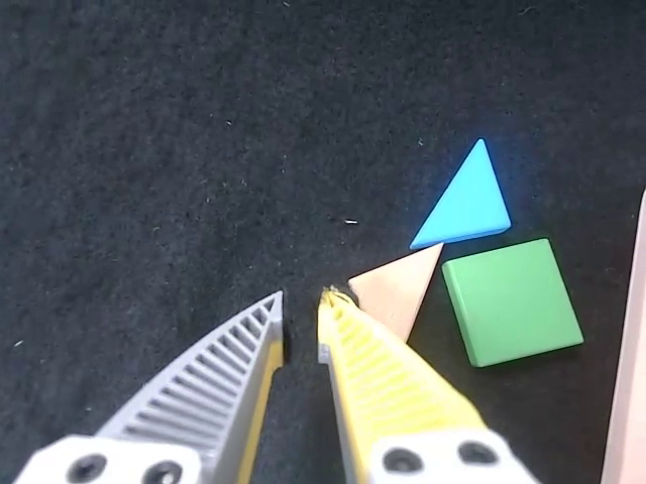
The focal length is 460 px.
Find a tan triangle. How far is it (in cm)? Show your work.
Location: (394, 294)
Opposite edges: (368, 271), (424, 293)
Apparent size = √((424 − 368)² + (293 − 271)²) = 60 px
Real size ≈ 1.9 cm
Depth = focal length × real size ÷ apparent size = 460 × 1.9 ÷ 60 = 14.6 cm
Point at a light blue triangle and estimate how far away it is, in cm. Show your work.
Location: (463, 202)
Opposite edges: (444, 192), (504, 231)
Apparent size = √((504 − 444)² + (231 − 192)²) = 72 px
Real size ≈ 2.3 cm
Depth = focal length × real size ÷ apparent size = 460 × 2.3 ÷ 72 = 14.7 cm
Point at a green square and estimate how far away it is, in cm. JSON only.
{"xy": [510, 300], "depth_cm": 14.4}
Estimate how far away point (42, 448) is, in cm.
14.5
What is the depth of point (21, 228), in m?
0.163
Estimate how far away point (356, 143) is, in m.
0.167
